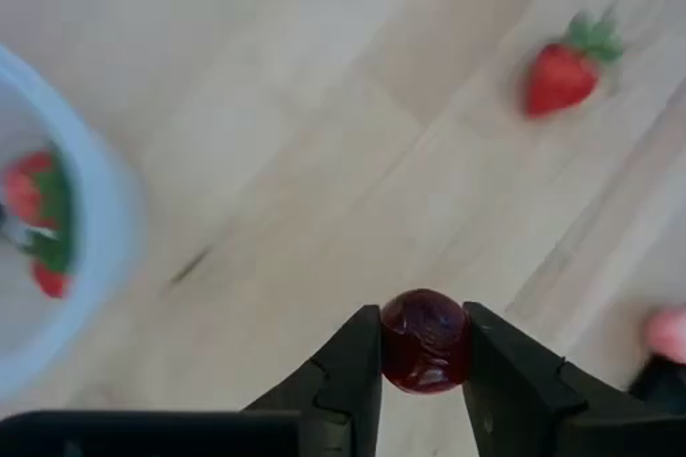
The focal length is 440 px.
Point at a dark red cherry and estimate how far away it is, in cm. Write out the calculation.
Position in the image: (425, 341)
Edges: (425, 289), (425, 392)
Span in the image = 392 − 289 = 103 px
True span ≈ 2.4 cm
Depth = focal length × true span ÷ span in the image = 440 × 2.4 ÷ 103 = 10.3 cm
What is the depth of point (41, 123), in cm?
18.7
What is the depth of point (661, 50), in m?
0.251
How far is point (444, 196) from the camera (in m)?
0.230
